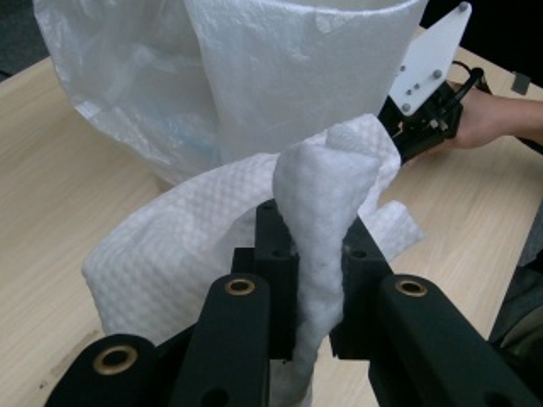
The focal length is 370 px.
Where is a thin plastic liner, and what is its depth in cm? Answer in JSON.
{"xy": [206, 70], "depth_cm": 18.5}
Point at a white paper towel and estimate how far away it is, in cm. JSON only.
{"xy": [153, 267], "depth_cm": 12.1}
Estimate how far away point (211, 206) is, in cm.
14.2
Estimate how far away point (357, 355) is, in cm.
8.2
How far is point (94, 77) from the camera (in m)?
0.21
